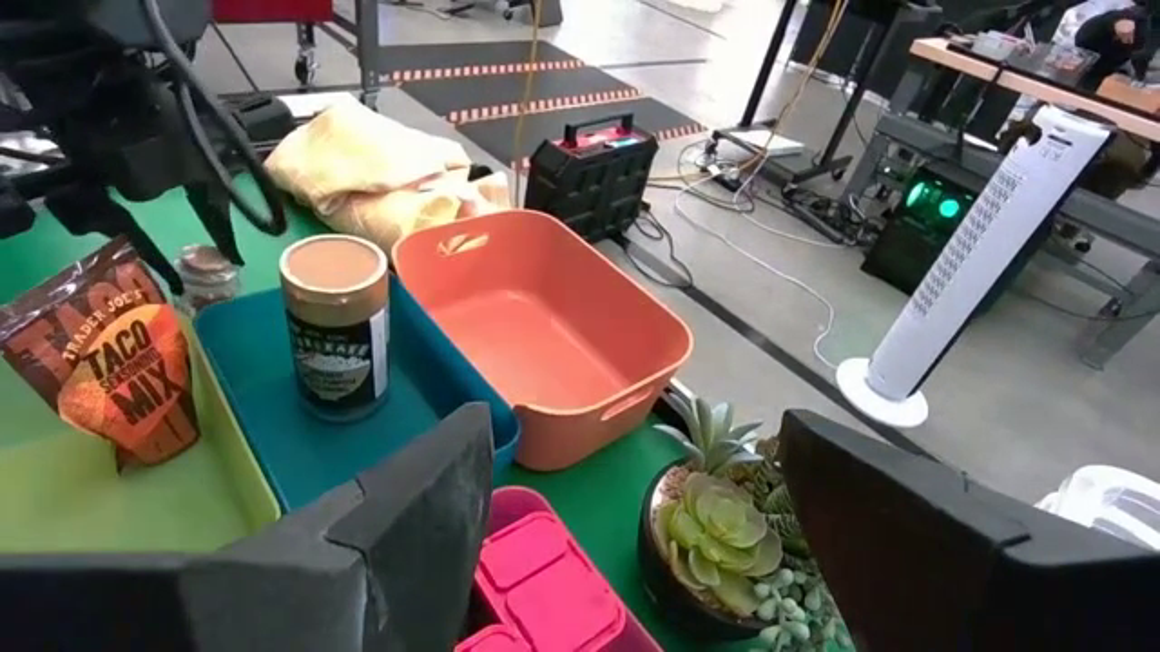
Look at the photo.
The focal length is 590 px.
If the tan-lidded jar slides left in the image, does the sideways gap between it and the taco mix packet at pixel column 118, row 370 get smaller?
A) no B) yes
B

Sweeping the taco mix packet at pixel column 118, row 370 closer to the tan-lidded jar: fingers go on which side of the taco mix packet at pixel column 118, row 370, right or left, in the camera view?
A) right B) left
B

